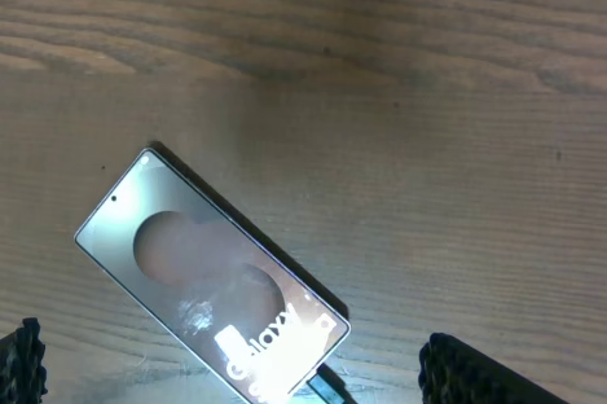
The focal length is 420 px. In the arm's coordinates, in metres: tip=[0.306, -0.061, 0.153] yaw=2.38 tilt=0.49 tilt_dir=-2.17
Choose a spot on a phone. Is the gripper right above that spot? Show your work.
Phone: pixel (207, 280)
Spot straight below the gripper: (263, 273)
Offset right in the image ≈ -0.033 m
Offset up in the image ≈ -0.006 m
Image right, in the arm's axes = (cos(yaw), sin(yaw)) = (cos(2.38), sin(2.38)) = (-0.724, 0.690)
Image up, in the arm's axes = (-sin(yaw), cos(yaw)) = (-0.690, -0.724)
Move = offset right × image right + offset up × image up = -0.033 × (-0.724, 0.690) + (-0.006) × (-0.690, -0.724) = (0.028, -0.018) m
Target = tip + move = (0.306, -0.061) + (0.028, -0.018) = (0.334, -0.079) m
Distance to move = √(0.028² + (-0.018)²) = 0.033 m
Lined up (within 0.02 m)? 0.033 ≥ 0.02, so no
